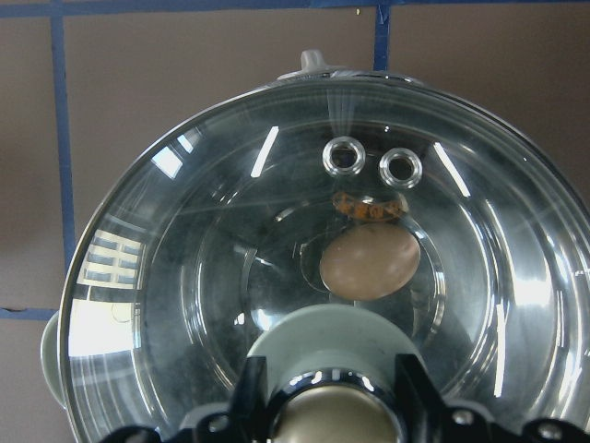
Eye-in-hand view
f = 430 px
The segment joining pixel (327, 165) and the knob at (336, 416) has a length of 0.13 meters.
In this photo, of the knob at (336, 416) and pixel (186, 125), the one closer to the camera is the knob at (336, 416).
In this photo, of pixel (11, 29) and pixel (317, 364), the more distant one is pixel (11, 29).
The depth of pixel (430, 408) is 0.12 meters.
